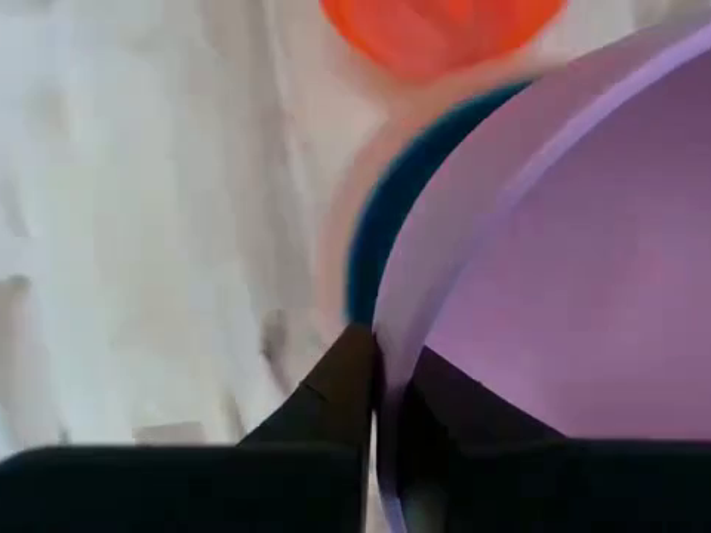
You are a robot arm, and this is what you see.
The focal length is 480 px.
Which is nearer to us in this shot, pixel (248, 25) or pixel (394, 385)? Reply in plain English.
Going with pixel (394, 385).
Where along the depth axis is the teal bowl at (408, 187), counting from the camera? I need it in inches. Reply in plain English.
It's 10.0 inches away.
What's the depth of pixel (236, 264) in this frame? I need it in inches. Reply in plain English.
Roughly 10.4 inches.
